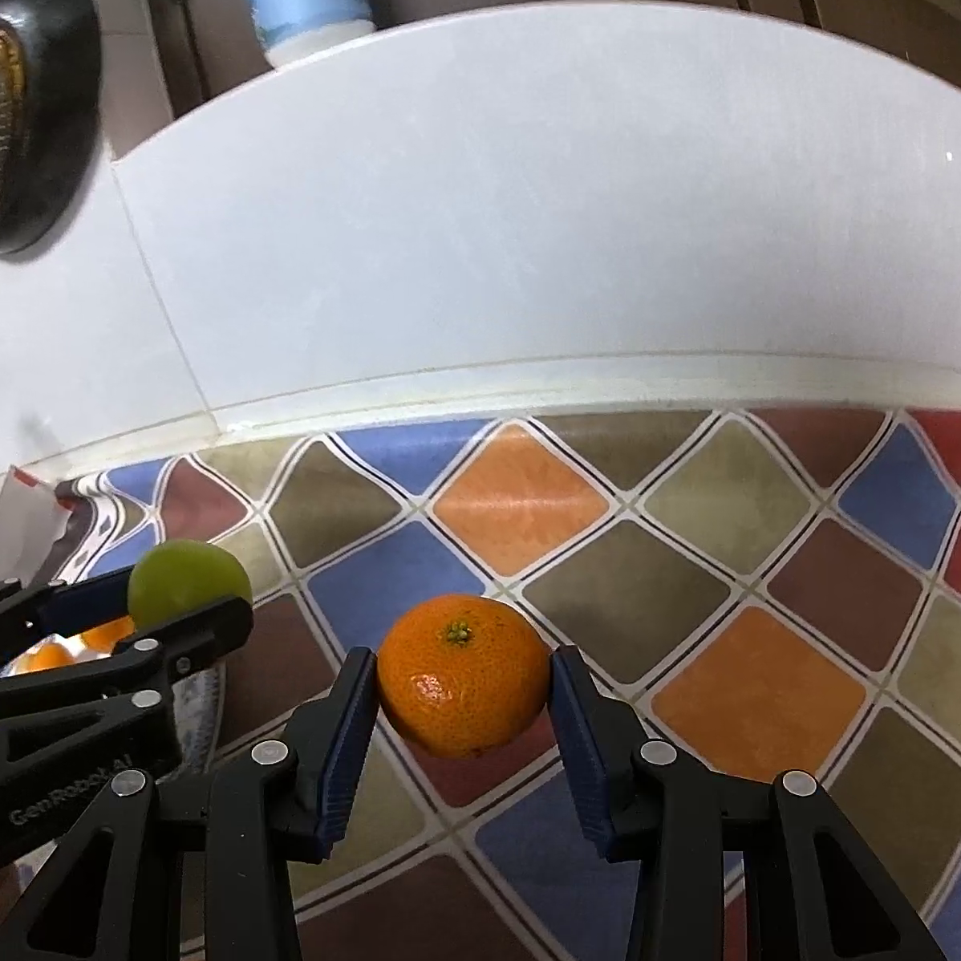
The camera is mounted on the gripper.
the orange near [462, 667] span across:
3.8 cm.
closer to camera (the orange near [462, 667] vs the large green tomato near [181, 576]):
The orange.
